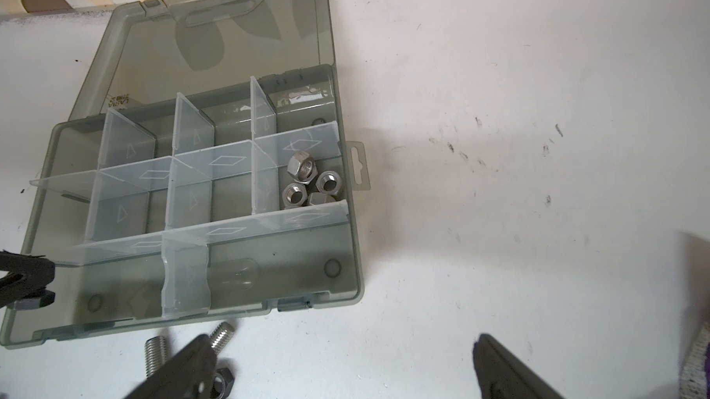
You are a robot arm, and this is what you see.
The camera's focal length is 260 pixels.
Q1. Looking at the image, how far left or right of the fingertips is the translucent grey plastic organizer case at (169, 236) (centimetres)? Tell me briefly.
A1. 13.6 centimetres left, more or less.

Q2. How big is the gap between the gripper tips and the black nut at (224, 379) (centimetres)? Tell me briefly.
A2. 17.6 centimetres away.

Q3. How far ahead of the fingertips is the translucent grey plastic organizer case, measured along the gripper's pointing direction (centimetres)? Tell me briefly.
A3. 11.2 centimetres forward.

